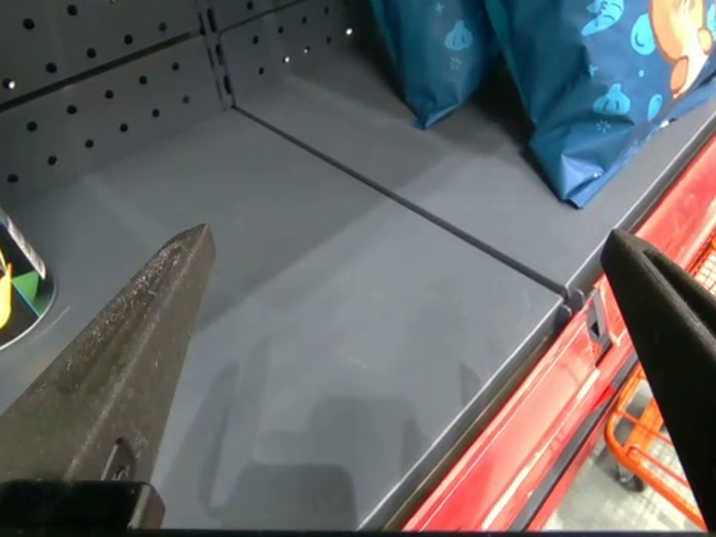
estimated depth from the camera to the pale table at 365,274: pale table not visible
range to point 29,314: 10 inches
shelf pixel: 337,282
